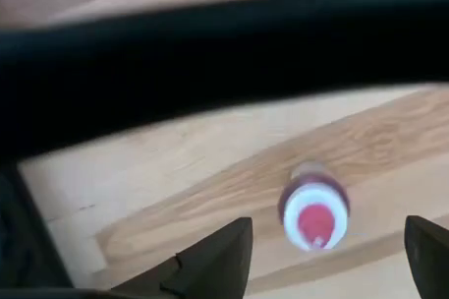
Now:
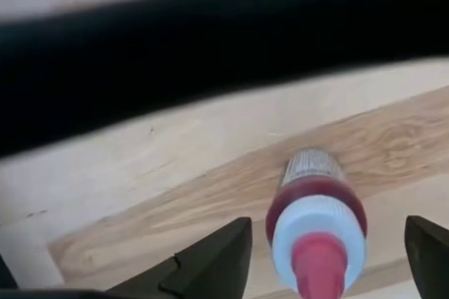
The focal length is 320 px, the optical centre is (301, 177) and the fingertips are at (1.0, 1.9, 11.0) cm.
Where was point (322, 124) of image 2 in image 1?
[320, 125]
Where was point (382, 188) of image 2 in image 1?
[369, 175]
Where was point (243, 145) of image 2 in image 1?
[257, 144]
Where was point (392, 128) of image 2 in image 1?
[374, 127]
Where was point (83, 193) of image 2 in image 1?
[126, 187]
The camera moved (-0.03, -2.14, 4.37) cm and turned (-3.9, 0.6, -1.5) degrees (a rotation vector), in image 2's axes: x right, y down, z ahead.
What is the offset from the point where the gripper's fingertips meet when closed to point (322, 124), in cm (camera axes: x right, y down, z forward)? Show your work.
In image 1: (320, 125)
Lens distortion: small
With the camera's turn undone = (320, 125) rotated by (3.9, -0.6, 1.5) degrees = (319, 103)
Parallax in y = 103 - 124 = -21 px
Pixels from centre = 103 - 177 = -74 px
Depth = (focal length · move down - pixels from centre · move ahead) / parallax = (320 · (-2.14) - (-74) · 4.37) / (-21) = (-684.8 - (-323.38)) / (-21) = -361.42 / (-21) = 17.2 cm
Right of the camera = (x - centre x) · depth / focal length = (322 - 301) · 17.2 / 320 = 1.1 cm
Down from the camera = (y - centre y) · depth / focal length = (124 - 177) · 17.2 / 320 = -2.8 cm
From the fingertips = (right, down, depth) - fingertips = (1.1, -2.8, 17.2) - (1.0, 1.9, 11.0) = (0.1, -4.7, 6.2) cm
Between the fingers? no
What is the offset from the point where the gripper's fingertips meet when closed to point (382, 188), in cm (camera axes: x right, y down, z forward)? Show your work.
In image 1: (369, 175)
Lens distortion: small
With the camera's turn undone = (369, 175) rotated by (3.9, -0.6, 1.5) degrees = (366, 155)
Parallax in y = 155 - 188 = -33 px
Pixels from centre = 155 - 177 = -22 px
Depth = (focal length · move down - pixels from centre · move ahead) / parallax = (320 · (-2.14) - (-22) · 4.37) / (-33) = (-684.8 - (-96.14)) / (-33) = -588.66 / (-33) = 17.8 cm
Right of the camera = (x - centre x) · depth / focal length = (382 - 301) · 17.8 / 320 = 4.5 cm
Down from the camera = (y - centre y) · depth / focal length = (188 - 177) · 17.8 / 320 = 0.6 cm
From the fingertips = (right, down, depth) - fingertips = (4.5, 0.6, 17.8) - (1.0, 1.9, 11.0) = (3.5, -1.3, 6.8) cm
Between the fingers? no
